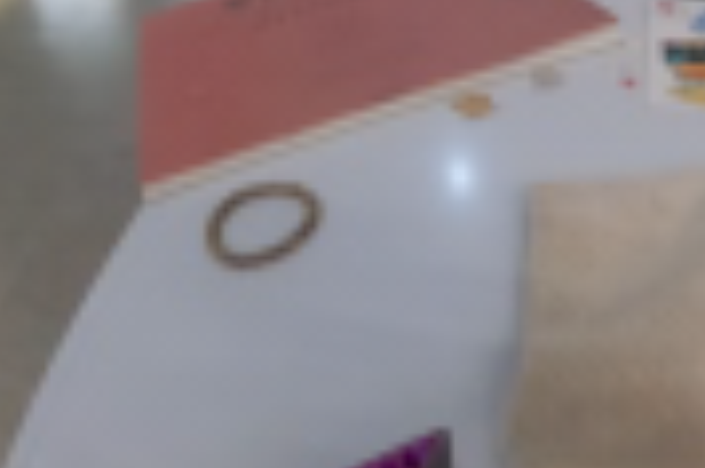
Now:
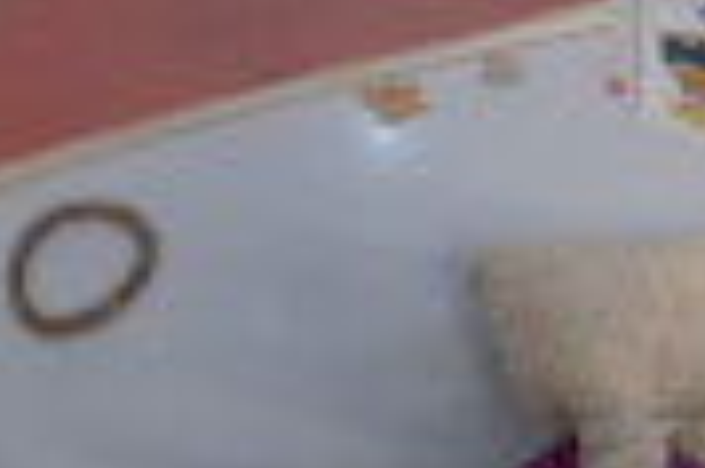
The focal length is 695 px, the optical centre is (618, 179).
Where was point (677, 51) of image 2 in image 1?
[674, 53]
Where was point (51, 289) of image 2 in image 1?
[243, 239]
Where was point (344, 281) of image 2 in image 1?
[451, 213]
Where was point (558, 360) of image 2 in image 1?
[589, 238]
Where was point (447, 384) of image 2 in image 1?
[521, 265]
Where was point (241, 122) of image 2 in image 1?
[368, 128]
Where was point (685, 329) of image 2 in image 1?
[672, 217]
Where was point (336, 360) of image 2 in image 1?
[448, 257]
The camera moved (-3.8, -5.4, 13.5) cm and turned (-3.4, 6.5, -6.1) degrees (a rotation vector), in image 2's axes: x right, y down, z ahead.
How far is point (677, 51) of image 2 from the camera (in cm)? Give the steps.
In image 1: (674, 53)
Lens distortion: small
Corrected for the turn = (674, 53) rotated by (3.4, -6.5, 6.1) degrees = (611, 13)
Shift in x = 611 - 677 = -66 px
Pixels from centre = 611 - 618 = -7 px
Depth = (focal length × move right - pixels from centre × move ahead) / shift = (695 × (-3.8) - (-7) × 13.5) / (-66) = (-2641 - (-94.5)) / (-66) = -2546.5 / (-66) = 38.6 cm
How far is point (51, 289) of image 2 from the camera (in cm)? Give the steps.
In image 1: (243, 239)
Lens distortion: too large to triangulate
Estimated depth ≈ 19.8 cm
